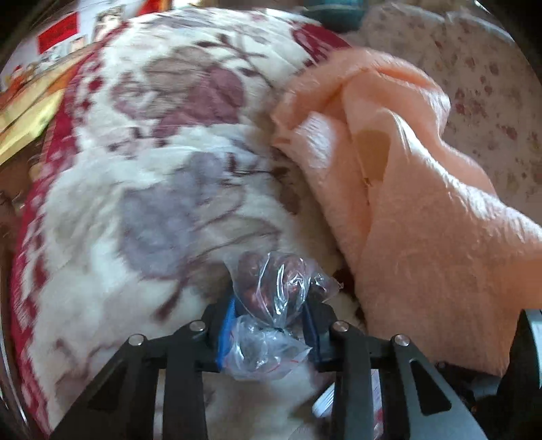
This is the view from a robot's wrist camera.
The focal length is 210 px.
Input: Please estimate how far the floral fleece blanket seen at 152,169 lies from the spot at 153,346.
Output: 5.7 inches
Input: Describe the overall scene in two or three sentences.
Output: A dark gripper with two fingers is holding a crinkly, see-through plastic item above a soft surface covered in a floral pattern. A crumpled peach cloth lies to the right. Light reflections are scattered over much of the view.
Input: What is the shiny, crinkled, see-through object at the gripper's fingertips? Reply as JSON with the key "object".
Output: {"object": "a crumpled piece of clear plastic, like a bag or wrapper"}
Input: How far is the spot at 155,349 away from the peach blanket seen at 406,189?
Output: 6.0 inches
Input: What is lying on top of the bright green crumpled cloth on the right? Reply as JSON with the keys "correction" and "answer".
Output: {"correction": "The crumpled cloth on the right is peach, not bright green.", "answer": "Nothing is clearly seen lying on top of it."}
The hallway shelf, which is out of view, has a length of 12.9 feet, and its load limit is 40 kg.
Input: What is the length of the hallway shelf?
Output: The hallway shelf is 12.9 feet long.
